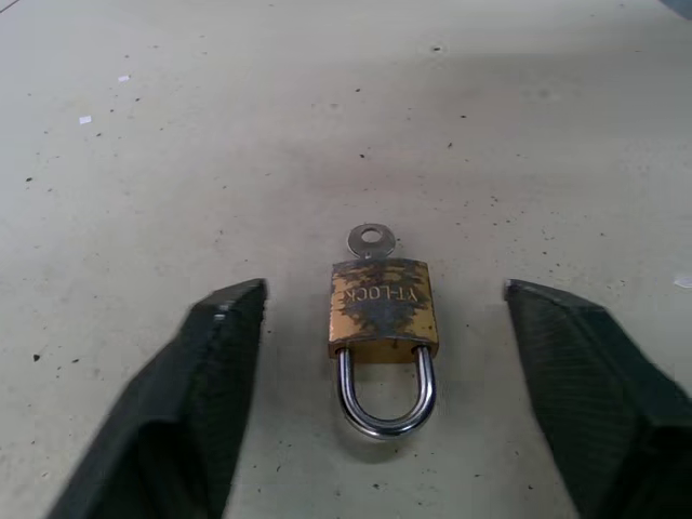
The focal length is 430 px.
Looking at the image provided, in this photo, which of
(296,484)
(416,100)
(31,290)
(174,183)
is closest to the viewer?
(296,484)

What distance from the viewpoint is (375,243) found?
11.4cm

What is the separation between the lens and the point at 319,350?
0.319ft

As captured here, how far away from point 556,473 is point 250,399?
0.199 feet

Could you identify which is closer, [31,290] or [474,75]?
[31,290]

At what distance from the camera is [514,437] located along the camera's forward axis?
0.083 meters

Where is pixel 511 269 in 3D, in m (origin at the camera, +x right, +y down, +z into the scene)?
(0.043, 0.002, 0.111)

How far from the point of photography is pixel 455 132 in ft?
0.500

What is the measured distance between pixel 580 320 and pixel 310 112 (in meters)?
0.123

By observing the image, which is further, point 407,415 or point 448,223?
point 448,223

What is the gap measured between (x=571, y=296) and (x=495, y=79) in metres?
0.120

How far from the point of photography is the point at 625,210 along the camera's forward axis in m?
0.125

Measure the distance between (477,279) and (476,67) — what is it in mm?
118

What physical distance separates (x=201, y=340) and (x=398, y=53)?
16.9 cm

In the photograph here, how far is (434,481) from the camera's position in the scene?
7.9 cm

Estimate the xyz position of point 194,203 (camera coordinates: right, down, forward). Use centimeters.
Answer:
(-4.6, -1.8, 13.1)

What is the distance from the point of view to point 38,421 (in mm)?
88

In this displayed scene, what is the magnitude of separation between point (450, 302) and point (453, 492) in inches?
1.69

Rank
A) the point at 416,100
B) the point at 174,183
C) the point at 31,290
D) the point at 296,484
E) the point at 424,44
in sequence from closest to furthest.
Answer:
the point at 296,484 → the point at 31,290 → the point at 174,183 → the point at 416,100 → the point at 424,44

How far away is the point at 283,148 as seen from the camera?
14.8 cm

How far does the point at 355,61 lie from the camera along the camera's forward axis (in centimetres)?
19.1

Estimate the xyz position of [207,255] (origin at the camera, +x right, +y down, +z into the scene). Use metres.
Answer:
(-0.038, -0.002, 0.117)
